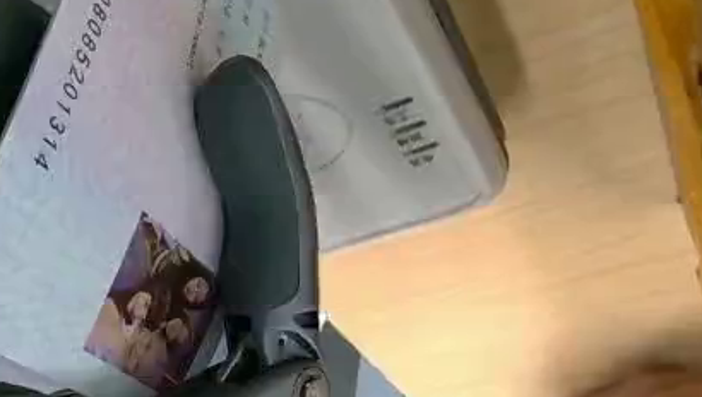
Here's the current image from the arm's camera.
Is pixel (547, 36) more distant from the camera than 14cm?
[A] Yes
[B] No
A
